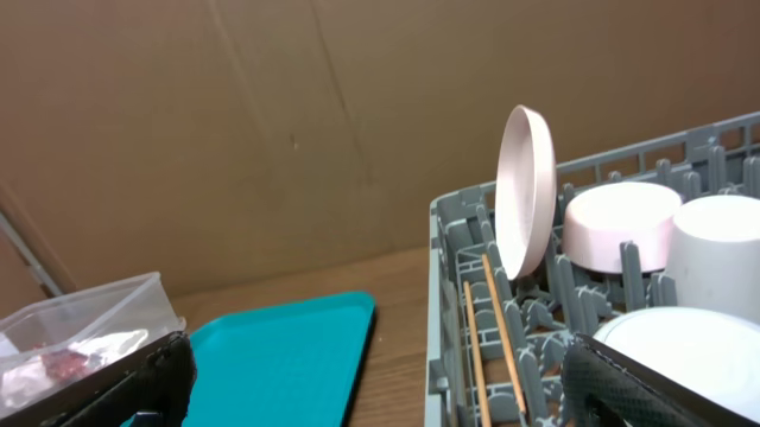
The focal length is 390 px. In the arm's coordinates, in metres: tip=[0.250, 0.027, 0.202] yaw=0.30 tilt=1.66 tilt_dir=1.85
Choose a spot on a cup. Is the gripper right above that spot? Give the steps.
Cup: at (714, 254)
Going straight down, the gripper lands: below the picture
Offset right in the picture ≈ 0.198 m
Offset up in the picture ≈ 0.155 m
Picture right, in the arm's axes = (cos(yaw), sin(yaw)) = (cos(0.30), sin(0.30)) = (0.955, 0.296)
Picture up, in the arm's axes = (-sin(yaw), cos(yaw)) = (-0.296, 0.955)
Move = offset right · picture right + offset up · picture up = 0.198 · (0.955, 0.296) + 0.155 · (-0.296, 0.955) = (0.143, 0.207) m
Target = tip + move = (0.250, 0.027) + (0.143, 0.207) = (0.393, 0.234) m
Length of the move = √(0.143² + 0.207²) = 0.252 m
Lined up (within 0.02 m)? 0.252 ≥ 0.02, so no
